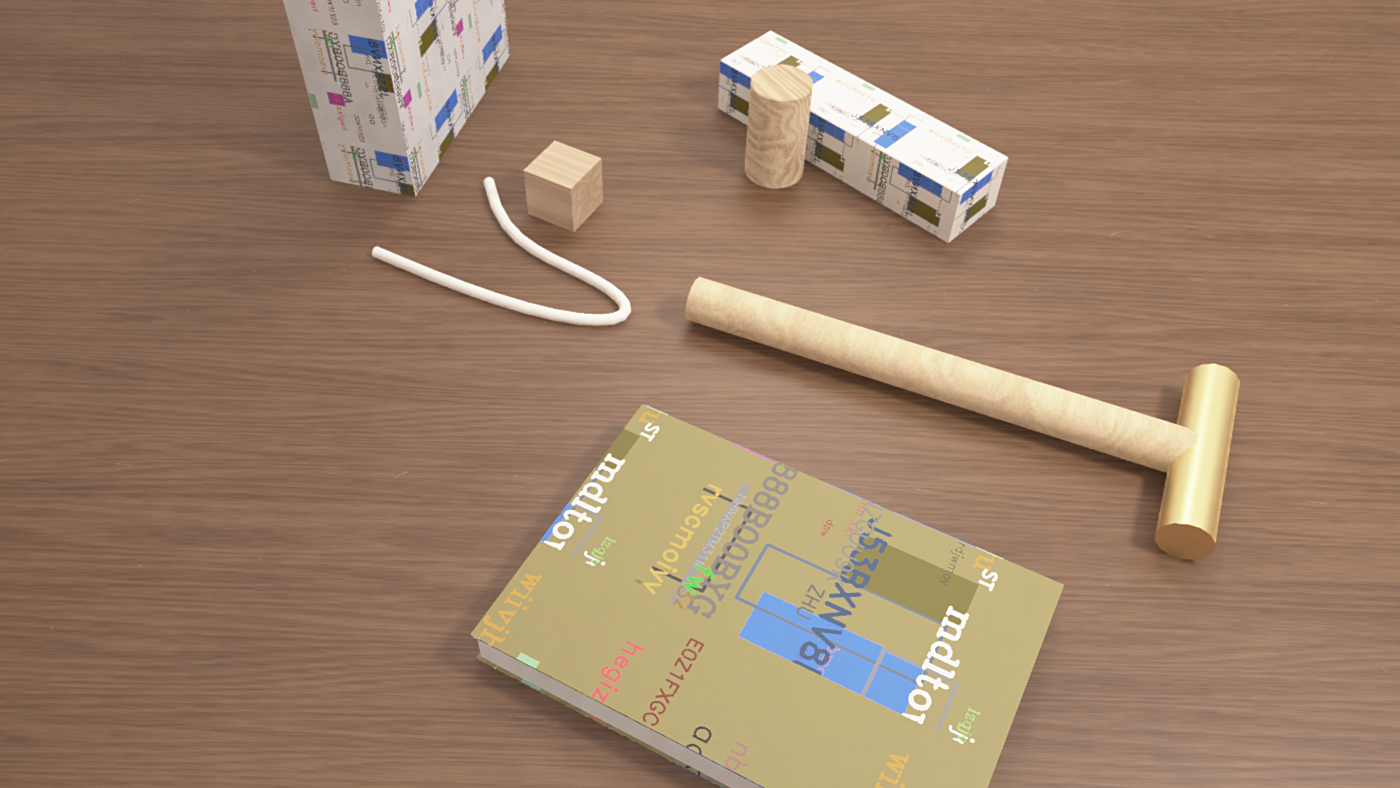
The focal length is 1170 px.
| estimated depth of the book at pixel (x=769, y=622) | 51.2 centimetres |
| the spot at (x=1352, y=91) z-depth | 82.6 centimetres |
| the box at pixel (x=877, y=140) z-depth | 71.1 centimetres |
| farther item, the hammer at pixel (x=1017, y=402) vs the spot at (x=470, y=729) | The hammer at pixel (x=1017, y=402) |
